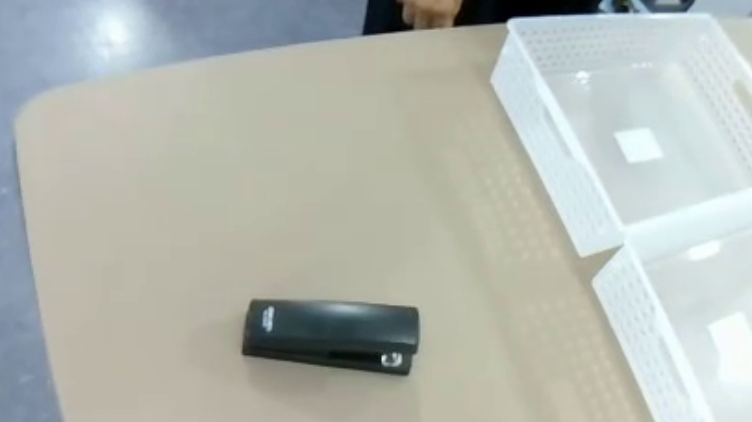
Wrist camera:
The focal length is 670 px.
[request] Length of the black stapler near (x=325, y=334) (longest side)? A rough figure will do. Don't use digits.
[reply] eleven centimetres
